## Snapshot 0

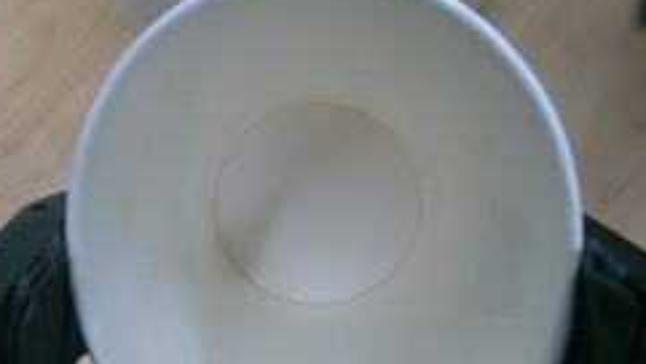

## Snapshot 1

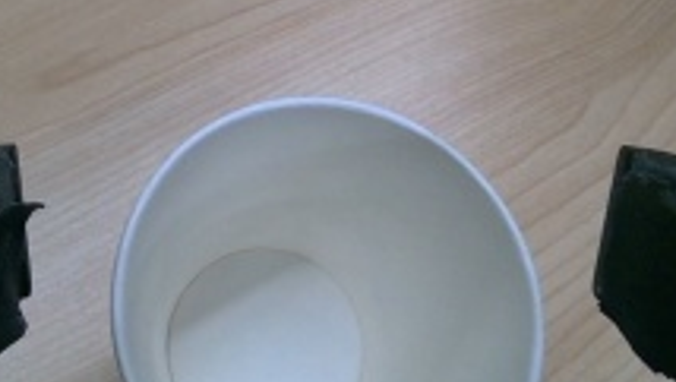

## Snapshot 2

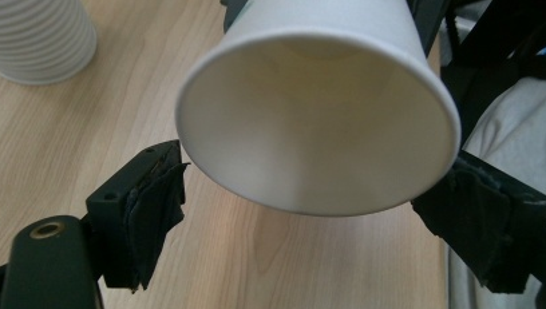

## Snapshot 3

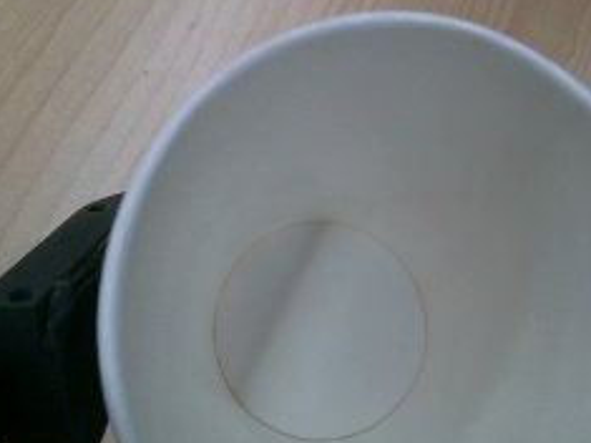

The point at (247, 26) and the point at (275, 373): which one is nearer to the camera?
the point at (275, 373)
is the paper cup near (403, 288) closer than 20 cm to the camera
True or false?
true
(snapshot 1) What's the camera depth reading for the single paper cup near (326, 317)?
19.3 cm
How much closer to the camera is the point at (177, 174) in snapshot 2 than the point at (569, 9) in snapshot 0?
21.8 cm
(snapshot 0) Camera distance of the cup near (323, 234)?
11.6 cm
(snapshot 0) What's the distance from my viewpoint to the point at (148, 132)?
8.9 cm
